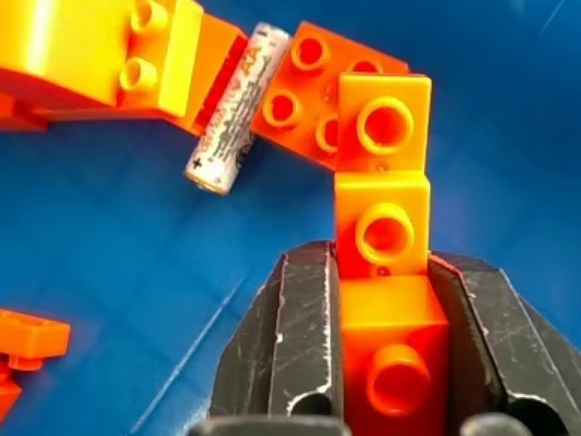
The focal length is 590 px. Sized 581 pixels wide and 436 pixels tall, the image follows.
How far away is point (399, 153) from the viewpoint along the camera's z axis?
0.110 metres

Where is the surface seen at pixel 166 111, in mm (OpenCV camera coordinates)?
(-31, -27, 154)

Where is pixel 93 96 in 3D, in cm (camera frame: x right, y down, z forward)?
(-4.8, -3.0, 15.1)

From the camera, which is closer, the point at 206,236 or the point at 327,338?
the point at 327,338

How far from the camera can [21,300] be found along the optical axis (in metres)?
0.183

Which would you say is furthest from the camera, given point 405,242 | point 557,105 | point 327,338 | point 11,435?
point 11,435

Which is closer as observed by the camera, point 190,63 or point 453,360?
point 453,360

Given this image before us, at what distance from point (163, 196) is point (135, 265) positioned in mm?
21

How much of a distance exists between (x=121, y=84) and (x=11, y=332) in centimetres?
7.4

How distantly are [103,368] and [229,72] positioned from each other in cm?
9.1

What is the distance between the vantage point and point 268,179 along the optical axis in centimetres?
16.6

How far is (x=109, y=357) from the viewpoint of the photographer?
171 mm

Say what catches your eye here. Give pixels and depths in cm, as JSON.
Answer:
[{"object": "long orange plastic brick", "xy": [383, 232], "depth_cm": 10.4}]

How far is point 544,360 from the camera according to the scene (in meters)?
0.069

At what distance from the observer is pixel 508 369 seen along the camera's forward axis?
0.220 ft

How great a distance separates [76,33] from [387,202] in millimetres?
91

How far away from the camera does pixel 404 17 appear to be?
159mm

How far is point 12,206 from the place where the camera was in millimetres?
190
